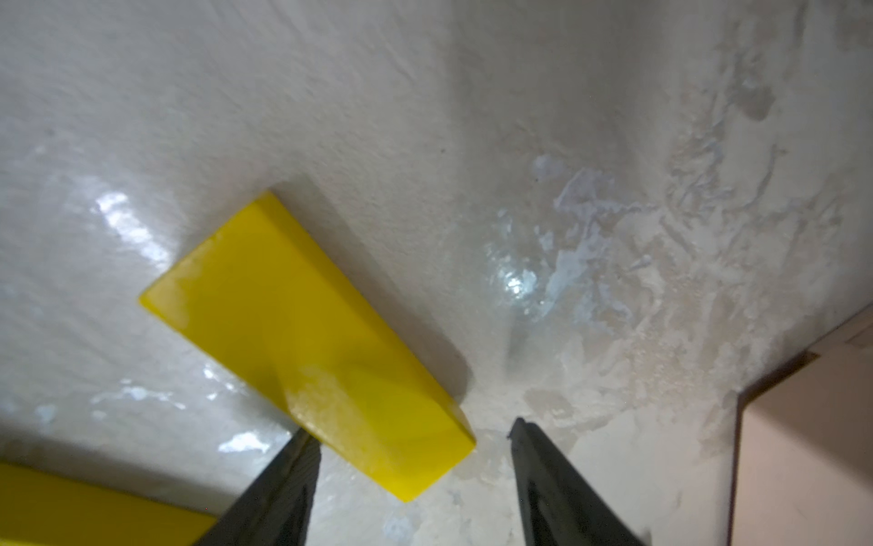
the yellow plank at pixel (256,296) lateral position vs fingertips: left 36 mm
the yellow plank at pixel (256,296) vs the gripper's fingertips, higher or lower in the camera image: higher
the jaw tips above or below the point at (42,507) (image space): above
